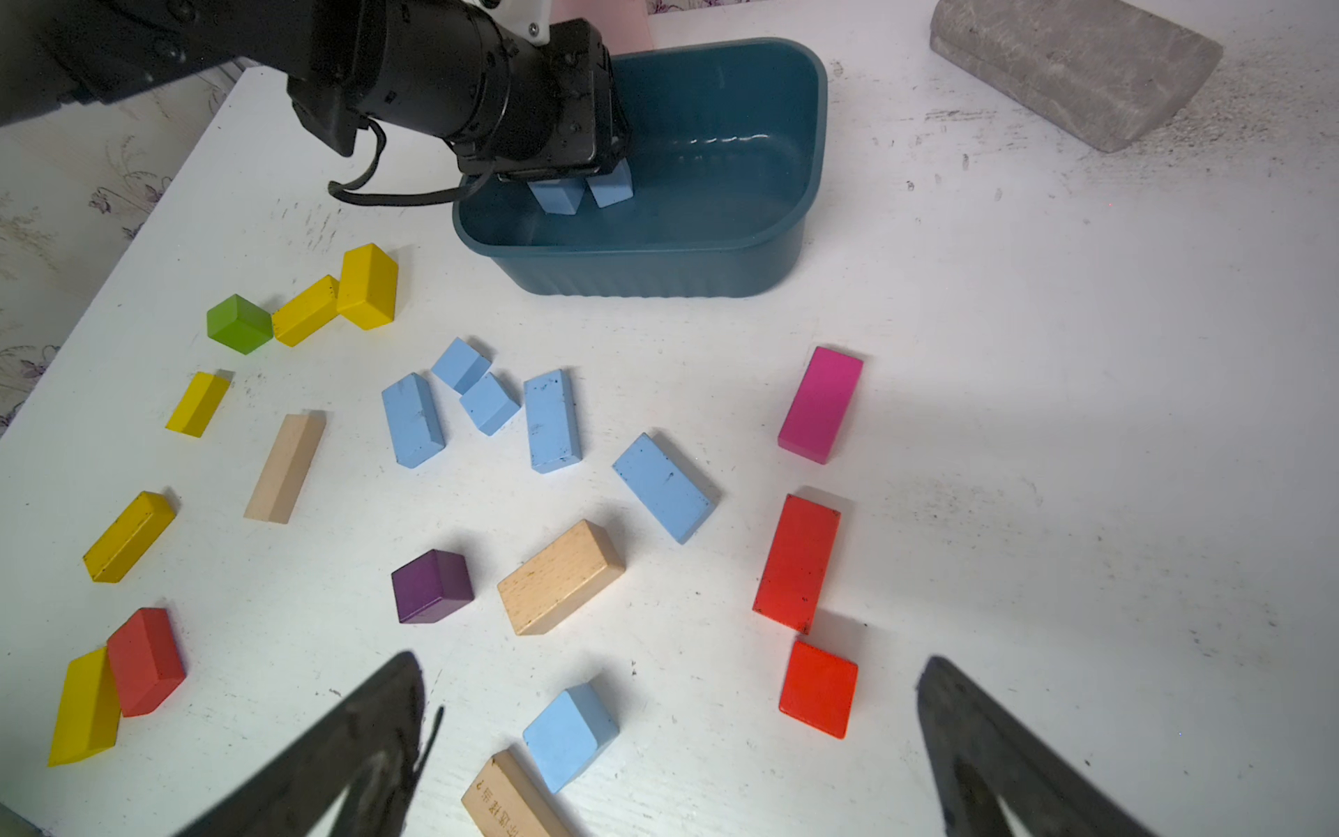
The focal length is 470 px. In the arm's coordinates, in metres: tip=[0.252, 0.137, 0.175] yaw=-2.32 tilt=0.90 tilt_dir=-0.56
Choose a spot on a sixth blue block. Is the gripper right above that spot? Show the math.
Sixth blue block: at (570, 736)
Where the gripper would land: (746, 656)
Offset right in the image ≈ -0.084 m
Offset up in the image ≈ -0.033 m
Image right, in the arm's axes = (cos(yaw), sin(yaw)) = (cos(-2.32), sin(-2.32)) = (-0.681, -0.732)
Image up, in the arm's axes = (-sin(yaw), cos(yaw)) = (0.732, -0.681)
Move = offset right × image right + offset up × image up = -0.084 × (-0.681, -0.732) + (-0.033) × (0.732, -0.681) = (0.033, 0.084) m
New position = tip + move = (0.252, 0.137) + (0.033, 0.084) = (0.285, 0.221) m
Length of the move = √(0.033² + 0.084²) = 0.090 m
Lined up (within 0.02 m)? 0.090 ≥ 0.02, so no
